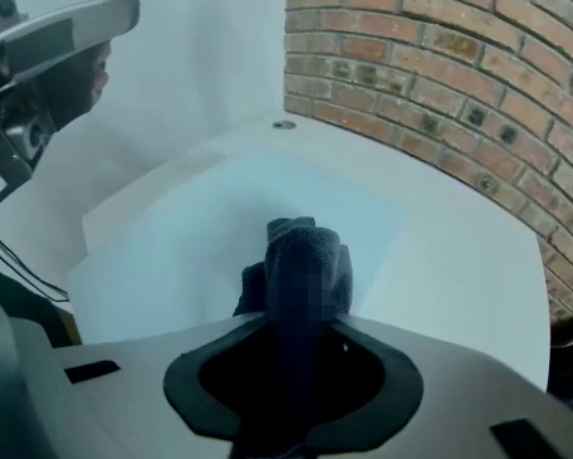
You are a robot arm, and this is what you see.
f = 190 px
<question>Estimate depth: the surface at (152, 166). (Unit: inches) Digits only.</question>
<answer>15.0</answer>
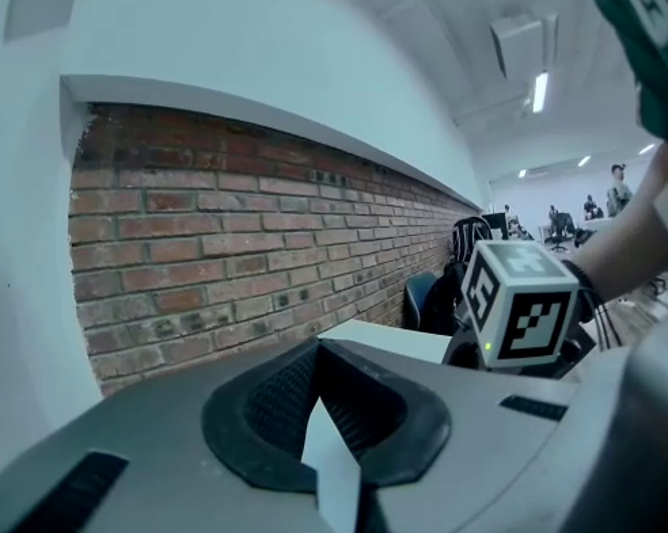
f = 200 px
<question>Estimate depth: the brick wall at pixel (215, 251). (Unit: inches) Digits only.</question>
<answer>18.5</answer>
